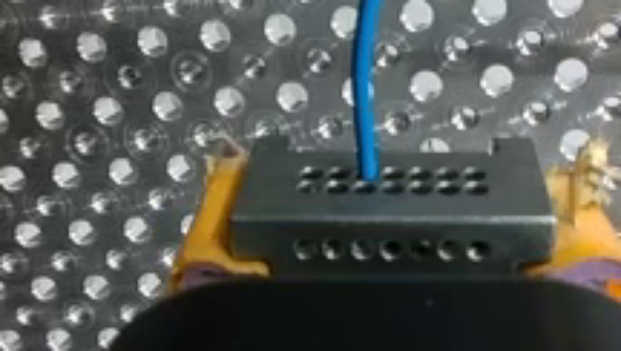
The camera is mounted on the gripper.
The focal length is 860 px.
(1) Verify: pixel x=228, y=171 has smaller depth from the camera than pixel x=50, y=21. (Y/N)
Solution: Y.
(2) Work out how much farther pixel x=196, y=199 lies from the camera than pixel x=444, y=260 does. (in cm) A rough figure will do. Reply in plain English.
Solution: From the viewpoint, pixel x=196, y=199 is farther than pixel x=444, y=260 by approximately 16 cm.
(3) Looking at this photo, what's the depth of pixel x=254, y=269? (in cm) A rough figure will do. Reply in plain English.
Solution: From the lens, pixel x=254, y=269 is about 12 cm away.
